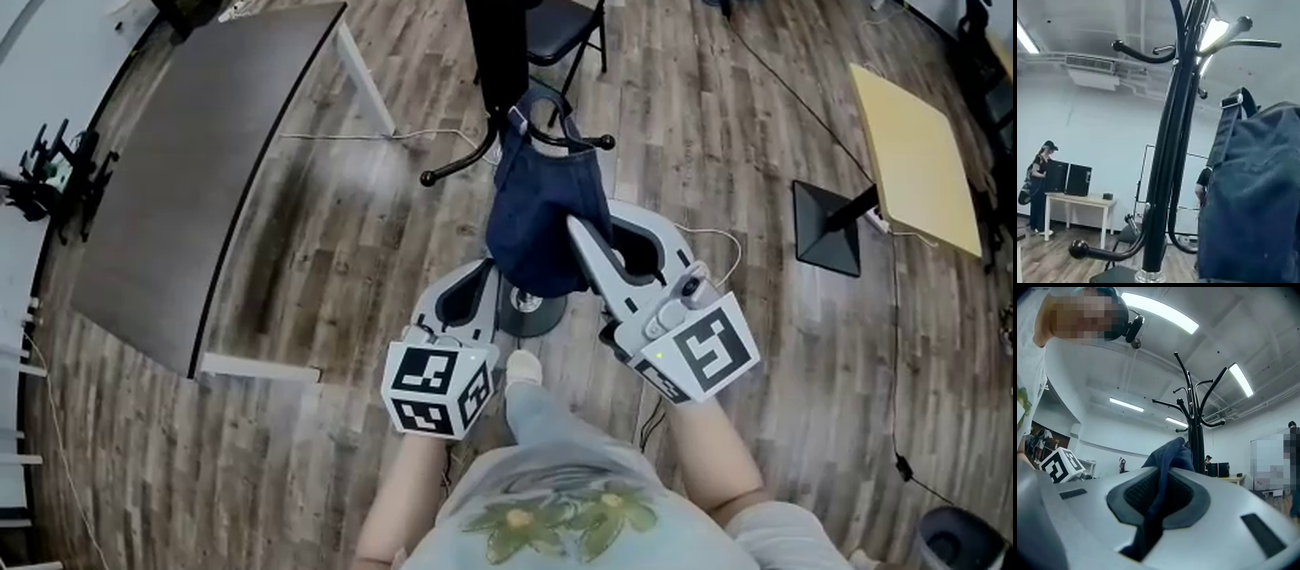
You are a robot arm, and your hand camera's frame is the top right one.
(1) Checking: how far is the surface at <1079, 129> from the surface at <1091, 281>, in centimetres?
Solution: ~317.6 cm
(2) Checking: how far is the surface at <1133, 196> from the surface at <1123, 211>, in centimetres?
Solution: ~36.6 cm
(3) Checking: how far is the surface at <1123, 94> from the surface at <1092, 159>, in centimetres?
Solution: ~144.0 cm
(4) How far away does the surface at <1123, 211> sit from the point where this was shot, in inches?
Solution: ~135.8 in
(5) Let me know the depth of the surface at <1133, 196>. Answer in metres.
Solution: ~3.514 m
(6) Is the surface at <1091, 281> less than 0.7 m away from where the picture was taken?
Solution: no
